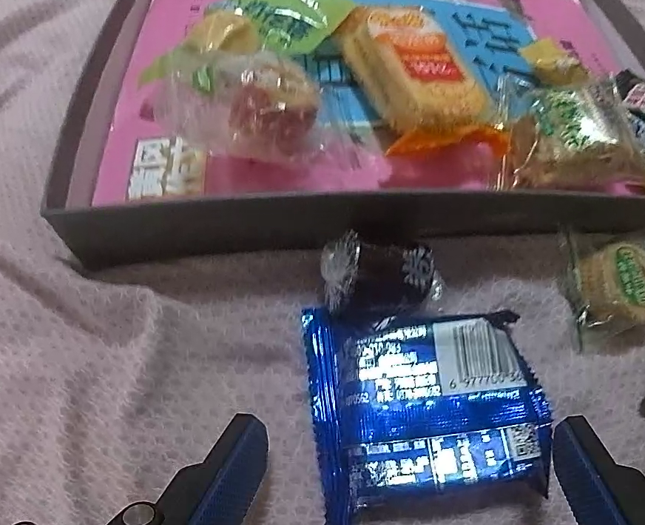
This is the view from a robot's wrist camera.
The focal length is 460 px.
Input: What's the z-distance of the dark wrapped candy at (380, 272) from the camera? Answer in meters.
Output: 0.136 meters
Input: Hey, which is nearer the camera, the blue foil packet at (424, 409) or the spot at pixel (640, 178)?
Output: the blue foil packet at (424, 409)
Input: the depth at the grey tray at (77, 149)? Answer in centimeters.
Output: 14.9 centimeters
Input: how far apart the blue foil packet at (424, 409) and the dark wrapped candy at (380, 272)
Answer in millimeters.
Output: 43 millimeters
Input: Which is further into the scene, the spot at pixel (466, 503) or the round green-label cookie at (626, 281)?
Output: the round green-label cookie at (626, 281)
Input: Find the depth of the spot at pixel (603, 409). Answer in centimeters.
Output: 13.4 centimeters
